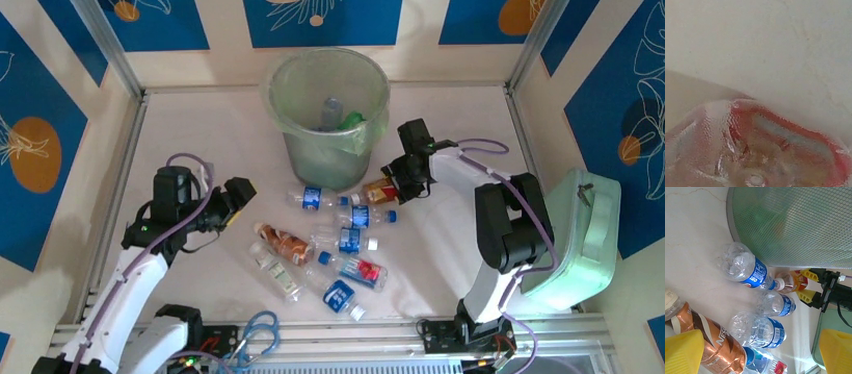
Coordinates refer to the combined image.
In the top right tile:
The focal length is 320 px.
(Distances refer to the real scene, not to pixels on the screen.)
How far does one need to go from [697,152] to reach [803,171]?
0.026 metres

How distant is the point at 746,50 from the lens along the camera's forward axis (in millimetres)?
104

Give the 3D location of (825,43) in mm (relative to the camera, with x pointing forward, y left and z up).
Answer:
(95, -19, 14)

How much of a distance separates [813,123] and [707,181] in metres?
0.047

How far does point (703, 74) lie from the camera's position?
0.371 ft

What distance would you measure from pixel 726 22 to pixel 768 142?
0.135 feet

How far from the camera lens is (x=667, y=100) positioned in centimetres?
12.4

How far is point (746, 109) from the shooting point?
0.302 ft

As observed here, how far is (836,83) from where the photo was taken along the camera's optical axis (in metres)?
0.099

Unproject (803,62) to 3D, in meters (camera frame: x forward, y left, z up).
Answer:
(0.100, -0.013, 0.009)

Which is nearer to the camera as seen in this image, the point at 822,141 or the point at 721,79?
the point at 822,141

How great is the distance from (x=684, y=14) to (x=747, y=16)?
22mm

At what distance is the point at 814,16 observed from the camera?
9.3cm

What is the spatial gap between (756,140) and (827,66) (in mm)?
32

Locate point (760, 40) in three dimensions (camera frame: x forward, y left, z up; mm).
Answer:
(101, 0, 16)

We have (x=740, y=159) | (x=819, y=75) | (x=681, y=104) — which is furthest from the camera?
(x=681, y=104)

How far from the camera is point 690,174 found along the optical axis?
0.073 metres

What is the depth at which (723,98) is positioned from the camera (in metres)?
0.115

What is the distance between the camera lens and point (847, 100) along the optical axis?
0.100 metres

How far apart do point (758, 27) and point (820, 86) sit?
26 mm

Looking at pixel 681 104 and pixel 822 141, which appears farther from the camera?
pixel 681 104

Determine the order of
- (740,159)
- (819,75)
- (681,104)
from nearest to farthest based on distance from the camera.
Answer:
(740,159) < (819,75) < (681,104)
